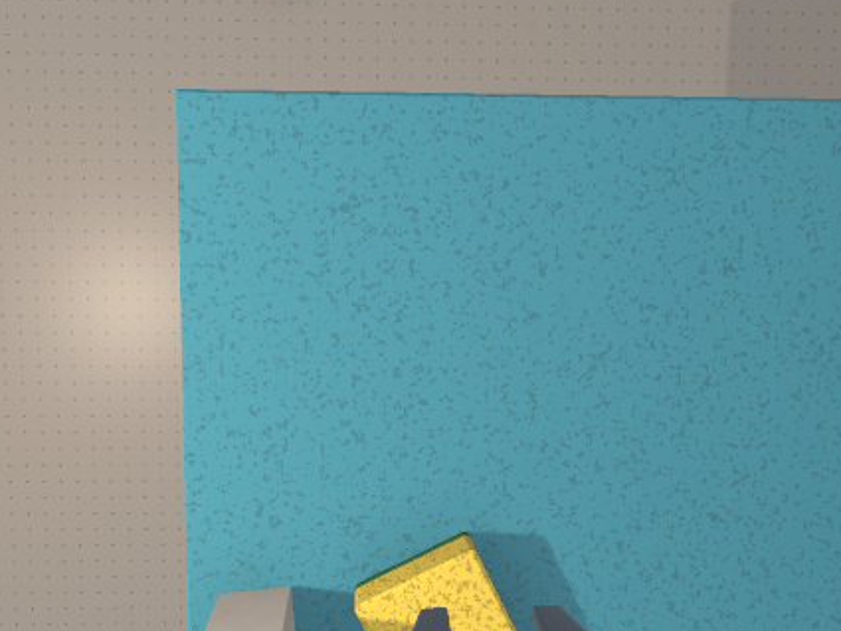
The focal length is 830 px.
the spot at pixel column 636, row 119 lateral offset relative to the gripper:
112mm to the right
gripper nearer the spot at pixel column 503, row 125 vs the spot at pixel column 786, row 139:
the spot at pixel column 503, row 125
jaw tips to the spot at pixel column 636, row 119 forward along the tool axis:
305mm
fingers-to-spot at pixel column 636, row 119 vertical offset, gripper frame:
146mm up
